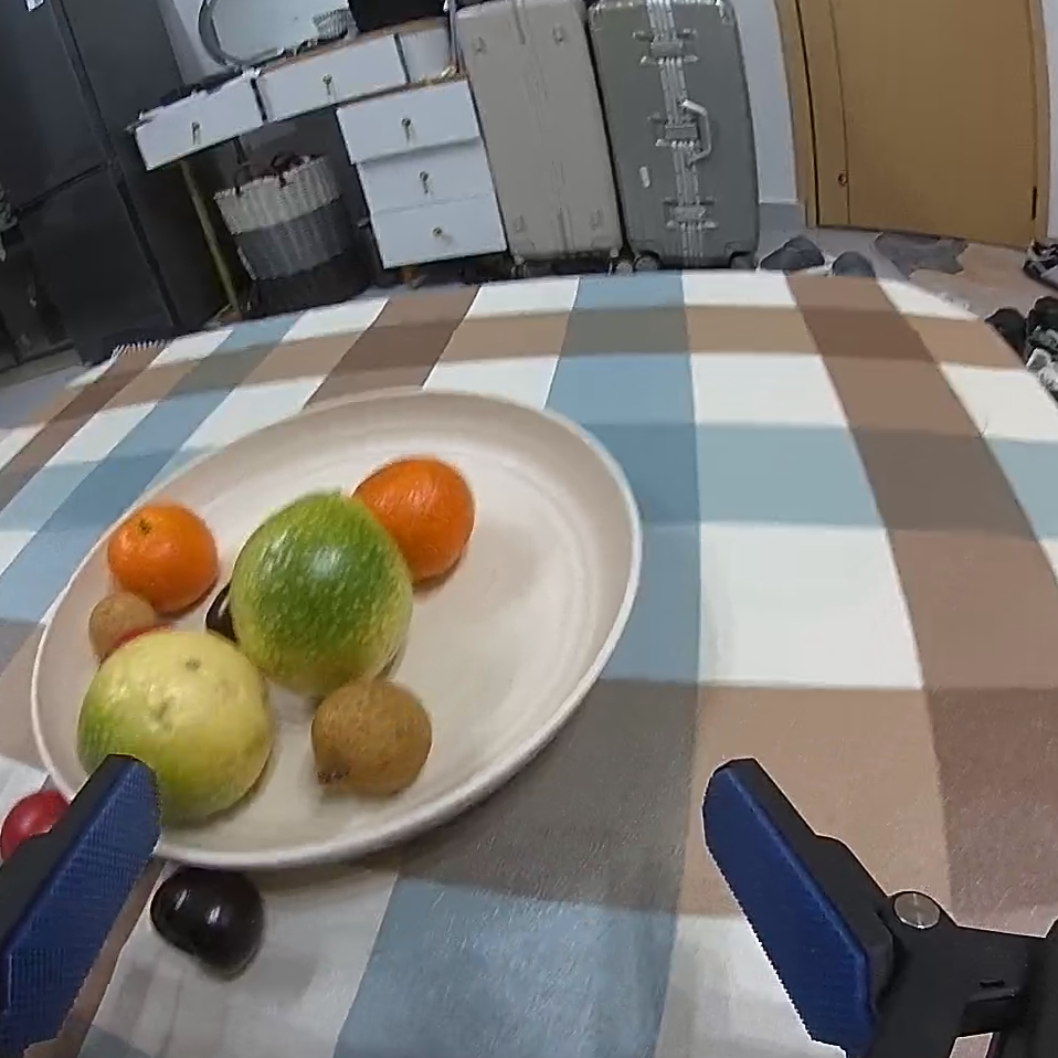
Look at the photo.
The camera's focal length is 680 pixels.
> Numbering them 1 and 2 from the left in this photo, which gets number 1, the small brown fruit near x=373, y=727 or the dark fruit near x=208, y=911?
The dark fruit
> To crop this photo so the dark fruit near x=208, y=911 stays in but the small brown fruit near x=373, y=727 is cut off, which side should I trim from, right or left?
Right
